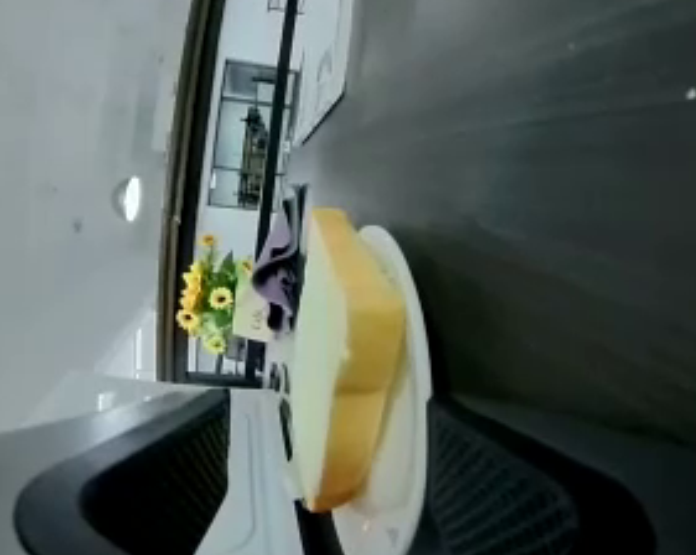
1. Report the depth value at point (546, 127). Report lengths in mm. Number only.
84
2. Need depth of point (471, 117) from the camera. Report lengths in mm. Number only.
117
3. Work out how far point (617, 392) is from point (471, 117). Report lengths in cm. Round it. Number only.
9
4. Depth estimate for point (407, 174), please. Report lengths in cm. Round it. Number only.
17
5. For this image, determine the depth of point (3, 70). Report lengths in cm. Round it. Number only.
232
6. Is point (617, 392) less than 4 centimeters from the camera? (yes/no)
No.
